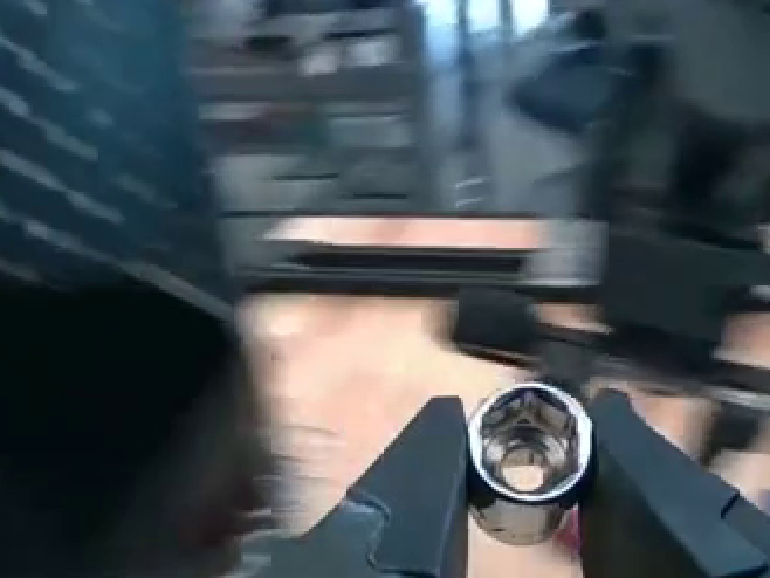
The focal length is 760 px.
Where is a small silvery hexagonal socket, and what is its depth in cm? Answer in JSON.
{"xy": [527, 462], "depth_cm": 9.6}
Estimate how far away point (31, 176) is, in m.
0.26
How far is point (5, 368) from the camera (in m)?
0.19
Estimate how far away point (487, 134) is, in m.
2.67
